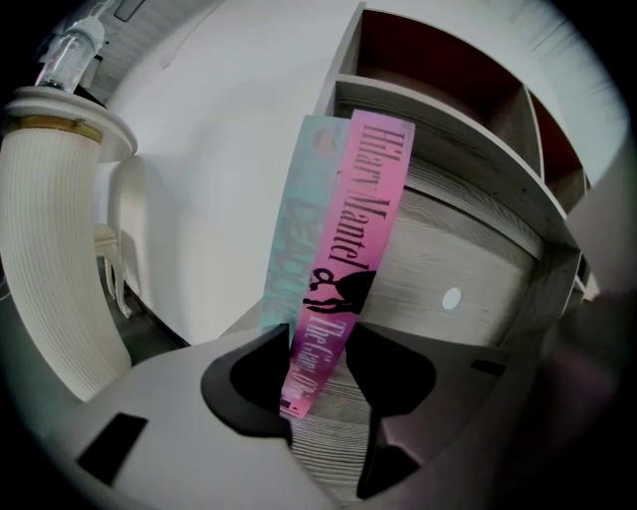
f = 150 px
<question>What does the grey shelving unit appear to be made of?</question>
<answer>Wood or wood-effect board</answer>
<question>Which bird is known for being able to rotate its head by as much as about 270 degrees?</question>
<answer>The owl</answer>
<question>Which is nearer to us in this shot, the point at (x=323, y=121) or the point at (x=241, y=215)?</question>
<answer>the point at (x=323, y=121)</answer>
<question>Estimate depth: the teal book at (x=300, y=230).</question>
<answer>9.2 centimetres</answer>
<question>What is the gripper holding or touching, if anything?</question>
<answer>The gripper appears to be holding a pink book between its black fingers.</answer>
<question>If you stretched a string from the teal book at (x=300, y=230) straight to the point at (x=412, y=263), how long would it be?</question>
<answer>23.7 centimetres</answer>
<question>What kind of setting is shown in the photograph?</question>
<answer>The photograph shows an indoor room with white walls and a grey shelving unit.</answer>
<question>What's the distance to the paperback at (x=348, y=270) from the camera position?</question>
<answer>7.6 centimetres</answer>
